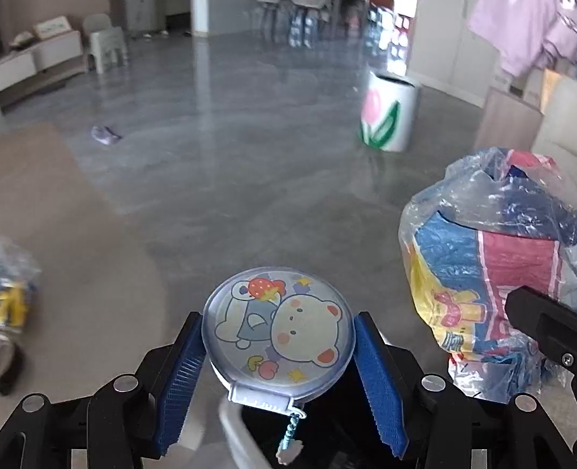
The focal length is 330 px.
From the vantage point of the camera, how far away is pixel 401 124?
1.204 meters

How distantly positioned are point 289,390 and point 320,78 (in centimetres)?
224.1

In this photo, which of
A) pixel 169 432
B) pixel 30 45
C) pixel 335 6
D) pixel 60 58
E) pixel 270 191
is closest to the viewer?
pixel 169 432

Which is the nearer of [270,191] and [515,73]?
[515,73]

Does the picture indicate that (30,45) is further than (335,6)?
No

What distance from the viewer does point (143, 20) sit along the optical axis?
3370 millimetres

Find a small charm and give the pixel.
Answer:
[293, 447]

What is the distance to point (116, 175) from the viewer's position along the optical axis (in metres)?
1.075

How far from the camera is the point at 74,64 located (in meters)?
2.097

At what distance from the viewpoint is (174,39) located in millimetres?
3189

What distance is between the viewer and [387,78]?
3.940ft

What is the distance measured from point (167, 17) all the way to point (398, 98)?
3.998 metres

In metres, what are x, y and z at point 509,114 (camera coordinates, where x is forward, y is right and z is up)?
(0.832, 0.717, 0.387)

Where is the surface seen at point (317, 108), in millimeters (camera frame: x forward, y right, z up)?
(1594, 152, 645)

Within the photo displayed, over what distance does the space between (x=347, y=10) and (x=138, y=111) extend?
3.044 m

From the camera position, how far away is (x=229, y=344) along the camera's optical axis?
99mm

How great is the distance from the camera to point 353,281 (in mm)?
784

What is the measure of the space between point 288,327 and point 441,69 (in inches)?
98.38

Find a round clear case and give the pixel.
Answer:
(278,327)
